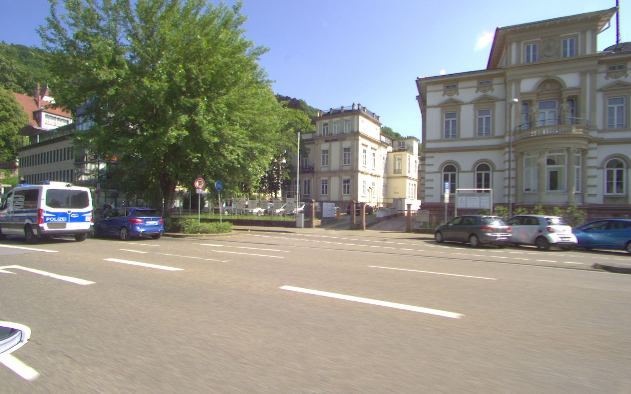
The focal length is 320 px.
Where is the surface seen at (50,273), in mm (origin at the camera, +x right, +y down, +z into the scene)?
(-5744, 1467, 6969)

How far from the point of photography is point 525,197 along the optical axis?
2301 centimetres

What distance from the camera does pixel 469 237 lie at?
15064 mm

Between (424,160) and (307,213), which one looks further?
(424,160)

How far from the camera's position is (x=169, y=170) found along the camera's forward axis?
18.0m

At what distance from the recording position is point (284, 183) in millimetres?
49842

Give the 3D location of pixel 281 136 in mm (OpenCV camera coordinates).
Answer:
(-2234, -4127, 20666)

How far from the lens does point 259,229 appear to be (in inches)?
936

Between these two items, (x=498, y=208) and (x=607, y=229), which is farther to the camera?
(x=498, y=208)

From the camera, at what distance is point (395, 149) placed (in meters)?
56.1

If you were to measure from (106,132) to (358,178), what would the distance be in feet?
105

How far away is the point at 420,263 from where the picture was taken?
957 centimetres

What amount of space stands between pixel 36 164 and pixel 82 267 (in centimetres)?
6638

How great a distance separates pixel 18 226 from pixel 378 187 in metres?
42.7

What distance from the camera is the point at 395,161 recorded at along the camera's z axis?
2074 inches

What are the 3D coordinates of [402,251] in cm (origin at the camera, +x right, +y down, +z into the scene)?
(330, 180, 1229)

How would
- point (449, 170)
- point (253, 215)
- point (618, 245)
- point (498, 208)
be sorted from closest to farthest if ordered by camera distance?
point (618, 245), point (498, 208), point (253, 215), point (449, 170)

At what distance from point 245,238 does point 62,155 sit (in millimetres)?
50460

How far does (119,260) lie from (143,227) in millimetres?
6906

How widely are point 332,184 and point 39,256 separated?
38803mm

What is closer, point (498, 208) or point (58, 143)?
point (498, 208)

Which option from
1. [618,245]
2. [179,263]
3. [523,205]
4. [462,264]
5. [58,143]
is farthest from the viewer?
[58,143]

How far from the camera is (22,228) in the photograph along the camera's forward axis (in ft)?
44.1
